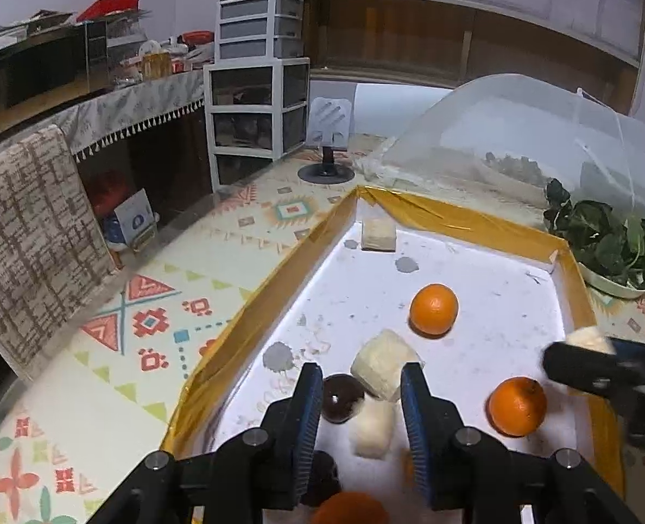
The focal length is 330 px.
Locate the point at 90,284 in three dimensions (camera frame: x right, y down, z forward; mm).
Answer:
(-592, 43, 698)

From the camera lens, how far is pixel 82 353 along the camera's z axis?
0.209m

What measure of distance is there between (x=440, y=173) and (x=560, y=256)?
0.226 metres

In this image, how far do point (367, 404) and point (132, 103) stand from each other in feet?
4.236

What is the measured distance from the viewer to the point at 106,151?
52.99 inches

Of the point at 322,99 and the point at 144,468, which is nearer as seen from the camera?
the point at 144,468

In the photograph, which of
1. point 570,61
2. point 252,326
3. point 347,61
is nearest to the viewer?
point 252,326

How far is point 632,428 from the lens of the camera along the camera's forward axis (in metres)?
0.056

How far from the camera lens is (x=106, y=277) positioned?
0.748m

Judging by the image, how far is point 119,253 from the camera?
122.4 cm

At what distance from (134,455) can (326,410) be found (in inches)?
4.81

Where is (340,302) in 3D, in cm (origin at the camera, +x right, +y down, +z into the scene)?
(1.3, 3.1, 25.6)

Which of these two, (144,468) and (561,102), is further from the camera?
(561,102)

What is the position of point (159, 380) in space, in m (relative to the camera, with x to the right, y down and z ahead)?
(-0.112, 0.077, 0.196)

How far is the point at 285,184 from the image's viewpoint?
44.5cm

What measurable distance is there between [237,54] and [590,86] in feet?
5.114

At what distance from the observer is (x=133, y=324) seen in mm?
237

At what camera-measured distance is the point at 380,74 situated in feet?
4.430

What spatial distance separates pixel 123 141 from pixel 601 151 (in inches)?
76.30

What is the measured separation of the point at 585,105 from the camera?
1.261ft

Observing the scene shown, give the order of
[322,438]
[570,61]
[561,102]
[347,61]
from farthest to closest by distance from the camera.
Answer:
[347,61] > [570,61] > [561,102] > [322,438]

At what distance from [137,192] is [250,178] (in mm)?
1065

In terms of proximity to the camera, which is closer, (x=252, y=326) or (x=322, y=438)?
(x=322, y=438)
